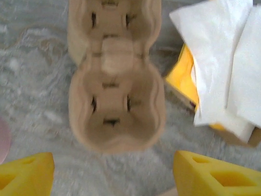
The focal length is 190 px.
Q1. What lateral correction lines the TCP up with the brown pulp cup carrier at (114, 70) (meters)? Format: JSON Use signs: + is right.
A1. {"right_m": 0.003}

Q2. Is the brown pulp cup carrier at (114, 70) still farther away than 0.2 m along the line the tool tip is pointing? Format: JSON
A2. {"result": false}

